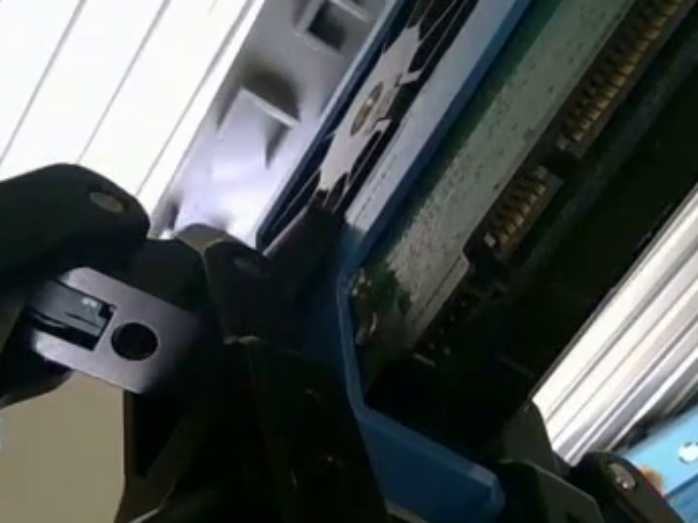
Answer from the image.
The camera's distance to the spot at pixel x=230, y=217 is greater than its distance to the spot at pixel x=554, y=262 by 396 mm.
The direct distance between the spot at pixel x=175, y=153 and the spot at pixel x=96, y=118 works out to 51 mm.
Relative to the camera, the spot at pixel x=96, y=118 sits at a depth of 488 mm.
From the lens, the spot at pixel x=175, y=153 is about 499 mm away.
Along the camera's viewing axis, the spot at pixel x=352, y=27 is 455 mm out.
Measured from the camera, the spot at pixel x=542, y=515 is 99 mm away.
The spot at pixel x=648, y=130 is at a depth of 108 mm.
